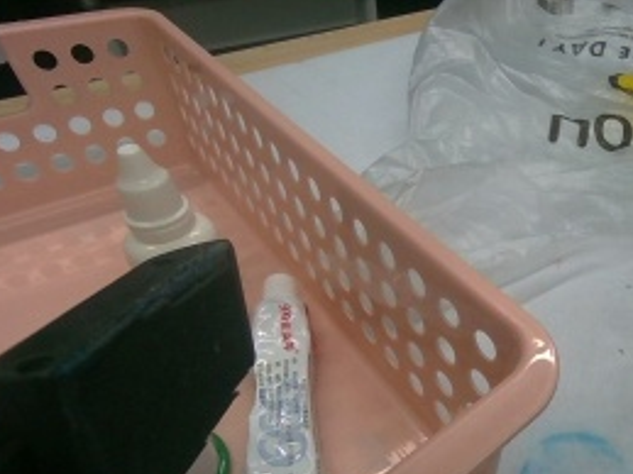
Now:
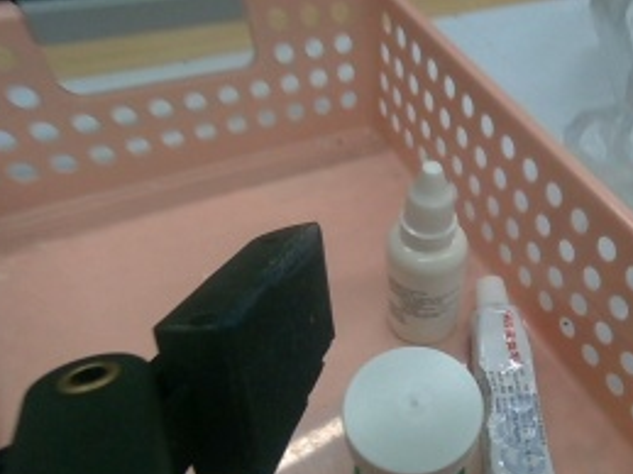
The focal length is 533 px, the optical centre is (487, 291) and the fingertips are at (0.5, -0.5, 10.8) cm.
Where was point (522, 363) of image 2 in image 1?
[296, 351]
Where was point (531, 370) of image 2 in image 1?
[305, 356]
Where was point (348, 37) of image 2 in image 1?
[135, 74]
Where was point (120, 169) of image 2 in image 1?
out of view
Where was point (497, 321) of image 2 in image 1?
[274, 315]
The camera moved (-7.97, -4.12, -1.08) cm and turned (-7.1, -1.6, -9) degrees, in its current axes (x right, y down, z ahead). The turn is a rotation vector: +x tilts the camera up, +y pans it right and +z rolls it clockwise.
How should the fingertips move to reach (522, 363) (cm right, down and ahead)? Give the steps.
In image 1: (296, 351)
Lens distortion: small
Corrected for the turn = (296, 351) rotated by (7.1, 1.6, 9) degrees = (311, 256)
Shift in x = 311 - 522 = -211 px
Pixels from centre = 311 - 487 = -176 px
Depth = (focal length * move right - pixels from centre * move ahead) / shift = (533 * (-7.97) - (-176) * (-1.08)) / (-211) = (-4248.01 - 190.08) / (-211) = -4438.09 / (-211) = 21.0 cm
Right of the camera = (x - centre x) * depth / focal length = (522 - 487) * 21.0 / 533 = 1.4 cm
Down from the camera = (y - centre y) * depth / focal length = (363 - 291) * 21.0 / 533 = 2.8 cm
From the fingertips = (right, down, depth) - fingertips = (1.4, 2.8, 21.0) - (0.5, -0.5, 10.8) = (0.9, 3.3, 10.2) cm
Between the fingers? no
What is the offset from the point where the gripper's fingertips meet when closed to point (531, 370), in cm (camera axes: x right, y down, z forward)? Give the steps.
In image 1: (305, 356)
Lens distortion: small
Corrected for the turn = (305, 356) rotated by (7.1, 1.6, 9) degrees = (319, 262)
Shift in x = 319 - 531 = -212 px
Pixels from centre = 319 - 487 = -168 px
Depth = (focal length * move right - pixels from centre * move ahead) / shift = (533 * (-7.97) - (-168) * (-1.08)) / (-212) = (-4248.01 - 181.44) / (-212) = -4429.45 / (-212) = 20.9 cm
Right of the camera = (x - centre x) * depth / focal length = (531 - 487) * 20.9 / 533 = 1.7 cm
Down from the camera = (y - centre y) * depth / focal length = (370 - 291) * 20.9 / 533 = 3.1 cm
From the fingertips = (right, down, depth) - fingertips = (1.7, 3.1, 20.9) - (0.5, -0.5, 10.8) = (1.2, 3.6, 10.1) cm
Between the fingers? no
